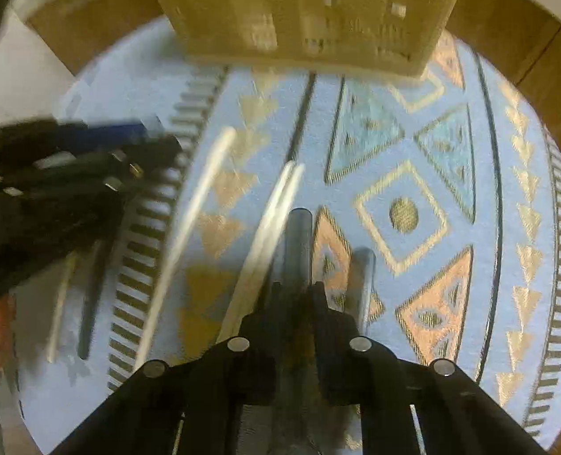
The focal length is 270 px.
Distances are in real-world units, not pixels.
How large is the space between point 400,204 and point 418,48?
87 mm

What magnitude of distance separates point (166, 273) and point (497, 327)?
185mm

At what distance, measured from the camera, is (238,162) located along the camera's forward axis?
0.147 m

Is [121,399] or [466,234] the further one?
[466,234]

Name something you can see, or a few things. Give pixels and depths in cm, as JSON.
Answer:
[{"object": "dark grey handle", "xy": [299, 231], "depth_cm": 13.1}]

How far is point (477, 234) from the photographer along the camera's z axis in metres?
0.121

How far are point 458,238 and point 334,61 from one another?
12.2 cm

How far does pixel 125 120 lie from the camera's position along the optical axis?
17.0 cm

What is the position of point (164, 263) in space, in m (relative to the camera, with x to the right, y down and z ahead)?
(-0.064, 0.019, 0.139)

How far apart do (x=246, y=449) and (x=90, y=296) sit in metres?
0.129

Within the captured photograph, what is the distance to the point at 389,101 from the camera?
0.477ft

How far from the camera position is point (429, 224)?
12.6cm

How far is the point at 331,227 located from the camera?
0.435ft

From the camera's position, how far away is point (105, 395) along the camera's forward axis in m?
0.126

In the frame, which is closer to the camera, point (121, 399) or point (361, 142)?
point (121, 399)

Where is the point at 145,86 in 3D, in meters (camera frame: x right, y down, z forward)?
(-0.109, -0.111, 0.176)

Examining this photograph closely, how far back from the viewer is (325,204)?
0.136m

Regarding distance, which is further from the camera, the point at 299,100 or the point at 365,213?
the point at 299,100
